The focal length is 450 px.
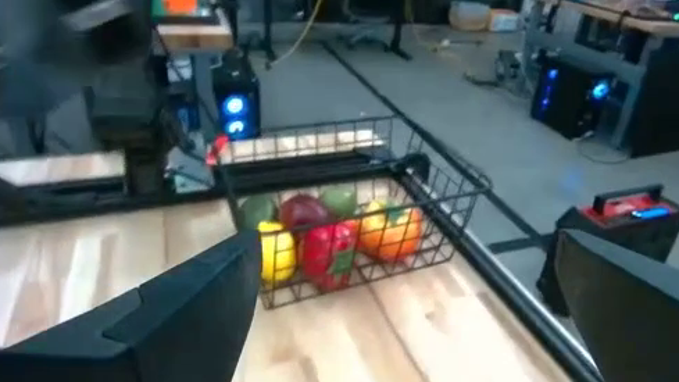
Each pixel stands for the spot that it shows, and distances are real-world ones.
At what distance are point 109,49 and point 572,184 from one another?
2637 mm

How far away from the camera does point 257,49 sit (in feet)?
13.39

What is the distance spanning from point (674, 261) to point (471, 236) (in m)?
1.93

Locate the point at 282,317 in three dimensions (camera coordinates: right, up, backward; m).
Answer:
(-0.058, -0.131, -0.482)

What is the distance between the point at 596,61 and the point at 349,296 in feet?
10.16

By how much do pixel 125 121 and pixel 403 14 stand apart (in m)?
4.36

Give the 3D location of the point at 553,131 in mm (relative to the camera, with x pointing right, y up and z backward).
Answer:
(1537, 428, -3119)

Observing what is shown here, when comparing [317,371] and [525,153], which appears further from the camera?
[525,153]

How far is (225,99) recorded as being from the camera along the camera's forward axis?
2117 mm

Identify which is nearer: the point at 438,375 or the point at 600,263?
the point at 600,263

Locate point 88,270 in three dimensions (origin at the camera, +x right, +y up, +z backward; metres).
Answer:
(-0.279, -0.088, -0.531)

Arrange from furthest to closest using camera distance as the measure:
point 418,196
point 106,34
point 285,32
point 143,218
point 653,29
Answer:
point 285,32 → point 653,29 → point 418,196 → point 143,218 → point 106,34

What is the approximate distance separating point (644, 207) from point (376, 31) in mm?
3649

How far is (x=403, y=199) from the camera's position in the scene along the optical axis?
0.69 m

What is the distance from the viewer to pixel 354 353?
0.45 m

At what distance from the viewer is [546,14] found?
11.020 ft

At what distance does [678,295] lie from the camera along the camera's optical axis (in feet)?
0.22

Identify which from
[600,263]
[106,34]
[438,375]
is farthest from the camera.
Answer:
[438,375]

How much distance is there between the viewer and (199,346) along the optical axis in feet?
0.26

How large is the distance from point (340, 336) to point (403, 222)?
0.15 metres

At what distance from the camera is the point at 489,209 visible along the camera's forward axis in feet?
7.23

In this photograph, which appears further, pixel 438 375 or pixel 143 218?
pixel 143 218

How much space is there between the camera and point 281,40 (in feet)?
13.84
